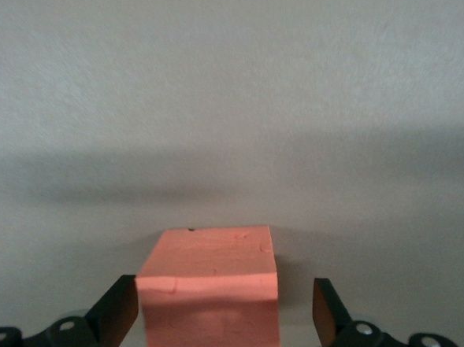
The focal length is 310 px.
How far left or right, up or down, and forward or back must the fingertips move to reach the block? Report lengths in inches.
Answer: 0.2 to the left, then 0.9 up, then 1.4 back
